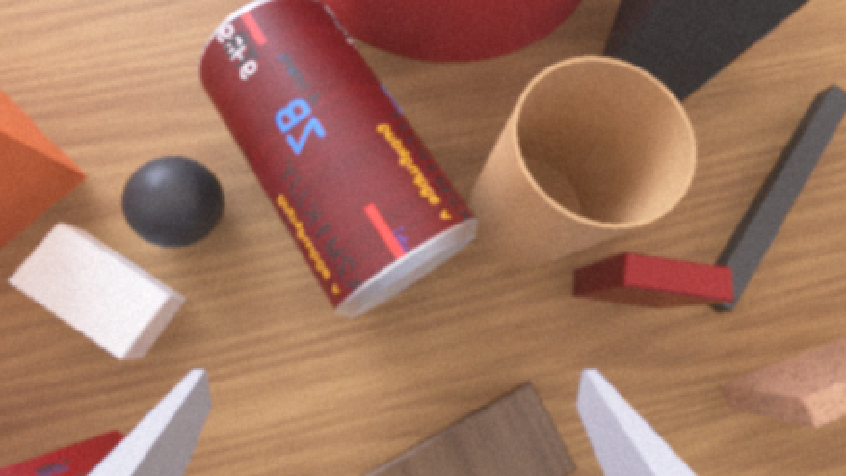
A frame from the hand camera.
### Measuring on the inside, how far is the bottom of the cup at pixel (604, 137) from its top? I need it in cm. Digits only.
8.4

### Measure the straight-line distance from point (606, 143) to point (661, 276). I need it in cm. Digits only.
5.5

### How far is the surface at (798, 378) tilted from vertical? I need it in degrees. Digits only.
0

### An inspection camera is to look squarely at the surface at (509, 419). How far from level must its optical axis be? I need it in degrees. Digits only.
90

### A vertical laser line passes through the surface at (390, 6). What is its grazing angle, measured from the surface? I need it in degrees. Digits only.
5

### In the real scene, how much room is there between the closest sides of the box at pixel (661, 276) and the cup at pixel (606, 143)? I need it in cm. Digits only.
0.8

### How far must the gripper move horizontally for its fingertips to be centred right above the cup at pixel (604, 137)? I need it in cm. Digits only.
9.5

